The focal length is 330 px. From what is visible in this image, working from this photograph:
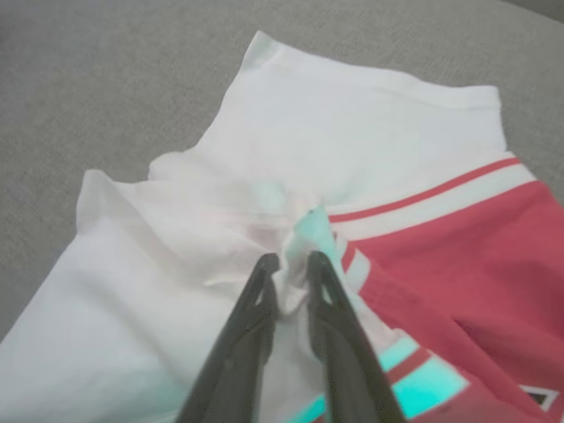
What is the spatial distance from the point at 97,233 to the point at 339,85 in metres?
0.140

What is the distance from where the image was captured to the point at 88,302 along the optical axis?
117 mm

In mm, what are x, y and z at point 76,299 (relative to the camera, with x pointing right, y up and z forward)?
(-74, -32, 118)

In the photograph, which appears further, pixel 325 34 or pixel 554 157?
pixel 325 34

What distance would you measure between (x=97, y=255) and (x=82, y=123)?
0.109 metres

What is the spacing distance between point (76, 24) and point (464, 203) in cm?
27.9

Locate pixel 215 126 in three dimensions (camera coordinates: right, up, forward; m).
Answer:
(-0.034, 0.044, 0.178)

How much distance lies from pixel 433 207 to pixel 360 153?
42 mm

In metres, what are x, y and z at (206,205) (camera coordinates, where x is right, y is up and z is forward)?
(-0.030, 0.002, 0.132)

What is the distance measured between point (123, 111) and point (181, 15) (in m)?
0.091

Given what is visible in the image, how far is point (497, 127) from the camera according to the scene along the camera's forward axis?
0.533ft

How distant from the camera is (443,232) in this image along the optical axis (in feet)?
0.432

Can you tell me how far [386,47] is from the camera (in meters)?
0.209

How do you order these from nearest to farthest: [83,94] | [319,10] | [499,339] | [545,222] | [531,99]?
1. [499,339]
2. [545,222]
3. [531,99]
4. [83,94]
5. [319,10]

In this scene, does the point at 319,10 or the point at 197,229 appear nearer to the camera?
the point at 197,229

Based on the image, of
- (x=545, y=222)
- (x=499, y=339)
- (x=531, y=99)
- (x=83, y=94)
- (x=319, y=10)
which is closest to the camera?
(x=499, y=339)

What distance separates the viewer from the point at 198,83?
0.663 feet

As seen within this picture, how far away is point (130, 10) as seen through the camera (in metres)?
0.249

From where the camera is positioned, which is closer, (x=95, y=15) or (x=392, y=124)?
(x=392, y=124)

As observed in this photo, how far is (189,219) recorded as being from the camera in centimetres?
12.7

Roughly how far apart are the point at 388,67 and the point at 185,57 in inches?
4.88

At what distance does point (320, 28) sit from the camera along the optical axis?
222 mm

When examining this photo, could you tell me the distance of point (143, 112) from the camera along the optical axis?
0.638ft
